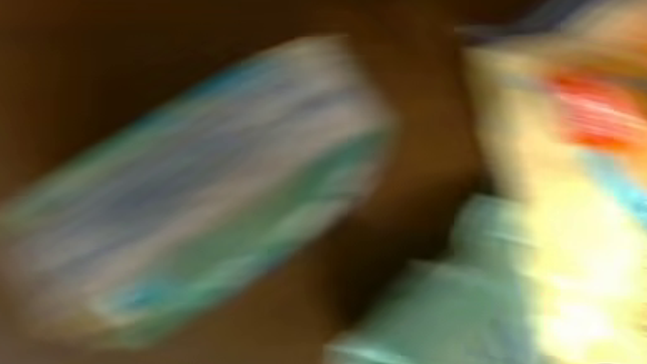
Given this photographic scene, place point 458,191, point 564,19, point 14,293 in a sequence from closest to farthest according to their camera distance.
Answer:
point 14,293
point 564,19
point 458,191

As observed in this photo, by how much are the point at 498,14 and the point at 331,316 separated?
0.115m

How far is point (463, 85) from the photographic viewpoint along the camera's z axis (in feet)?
0.597

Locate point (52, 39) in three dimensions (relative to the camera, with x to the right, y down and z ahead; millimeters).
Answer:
(-66, -35, 136)

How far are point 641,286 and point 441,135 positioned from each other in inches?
3.13

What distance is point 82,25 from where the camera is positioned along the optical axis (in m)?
0.139

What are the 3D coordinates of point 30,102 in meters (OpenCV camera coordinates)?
(-0.071, -0.019, 0.135)

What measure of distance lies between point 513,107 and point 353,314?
0.080 meters

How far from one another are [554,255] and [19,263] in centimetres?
15.6

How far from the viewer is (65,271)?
0.433ft

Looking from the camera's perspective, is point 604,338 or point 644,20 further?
point 604,338

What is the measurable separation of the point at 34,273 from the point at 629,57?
168 mm

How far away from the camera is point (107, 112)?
0.142 metres

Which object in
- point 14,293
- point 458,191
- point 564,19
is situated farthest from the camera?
point 458,191

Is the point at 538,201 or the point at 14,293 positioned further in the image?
the point at 538,201

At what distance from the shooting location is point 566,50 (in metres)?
0.141

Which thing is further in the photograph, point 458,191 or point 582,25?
point 458,191

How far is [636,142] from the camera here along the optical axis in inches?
5.55

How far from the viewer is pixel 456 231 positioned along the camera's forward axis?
7.29 inches

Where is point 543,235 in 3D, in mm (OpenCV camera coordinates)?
(70, 17, 169)

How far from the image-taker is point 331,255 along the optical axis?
16.8 cm

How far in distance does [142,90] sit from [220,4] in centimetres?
3.2

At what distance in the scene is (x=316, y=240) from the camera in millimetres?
166
